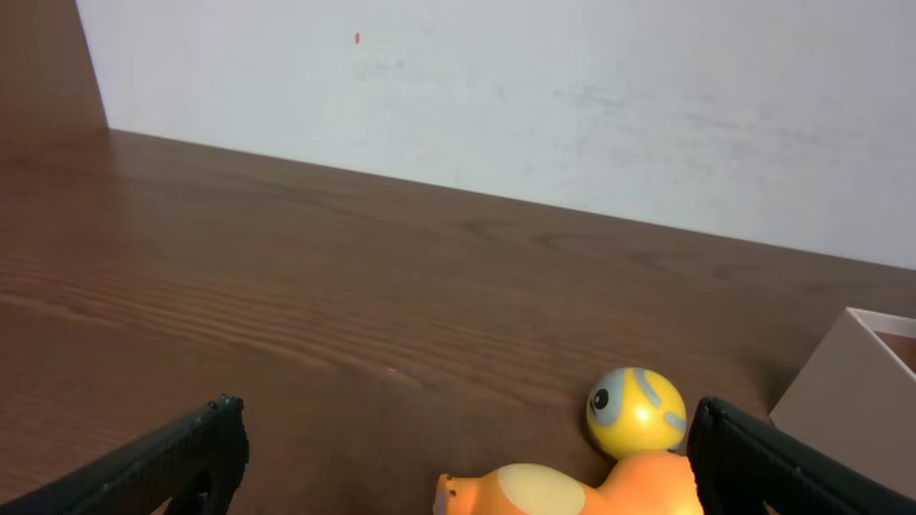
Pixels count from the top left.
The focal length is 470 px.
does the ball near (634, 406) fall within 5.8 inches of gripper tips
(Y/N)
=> N
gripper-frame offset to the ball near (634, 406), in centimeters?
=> It's 9.9 centimeters right, 12.0 centimeters down and 13.0 centimeters forward in the gripper's frame.
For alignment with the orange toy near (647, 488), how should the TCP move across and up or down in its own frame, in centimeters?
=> It's 8.7 centimeters right and 11.6 centimeters down.
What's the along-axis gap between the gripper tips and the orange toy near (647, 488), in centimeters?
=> I'd say 7.4 centimeters.
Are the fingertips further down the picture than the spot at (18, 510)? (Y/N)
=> N.
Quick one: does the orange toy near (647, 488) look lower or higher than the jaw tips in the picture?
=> In the picture, the orange toy near (647, 488) appears lower than the jaw tips.
